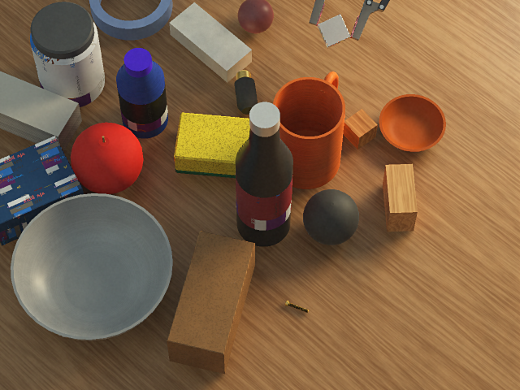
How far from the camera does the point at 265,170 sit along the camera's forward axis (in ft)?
5.012

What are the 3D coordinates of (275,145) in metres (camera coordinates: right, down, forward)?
(0.015, -0.050, 1.505)

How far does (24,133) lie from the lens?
1.718 m

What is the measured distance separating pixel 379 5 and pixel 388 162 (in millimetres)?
178

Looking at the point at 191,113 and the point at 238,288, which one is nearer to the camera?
the point at 238,288

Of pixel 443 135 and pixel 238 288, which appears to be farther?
pixel 443 135

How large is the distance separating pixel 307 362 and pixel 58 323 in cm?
26.7

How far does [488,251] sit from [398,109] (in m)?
0.200

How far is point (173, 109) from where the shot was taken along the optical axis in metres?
1.748

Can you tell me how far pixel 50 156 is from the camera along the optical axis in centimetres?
166.2

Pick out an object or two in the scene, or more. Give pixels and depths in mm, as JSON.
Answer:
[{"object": "sponge", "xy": [209, 144], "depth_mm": 1684}, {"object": "plug", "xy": [245, 91], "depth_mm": 1732}]

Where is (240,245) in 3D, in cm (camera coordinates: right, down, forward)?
(-2.1, 5.4, 160.2)

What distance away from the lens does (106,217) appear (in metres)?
1.654

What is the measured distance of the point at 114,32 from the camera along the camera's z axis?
178.5cm

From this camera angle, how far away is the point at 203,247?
5.254 ft

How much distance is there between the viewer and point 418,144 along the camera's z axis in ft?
5.650

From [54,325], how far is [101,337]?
2.51 inches

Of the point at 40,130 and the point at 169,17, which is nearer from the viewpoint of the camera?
the point at 40,130
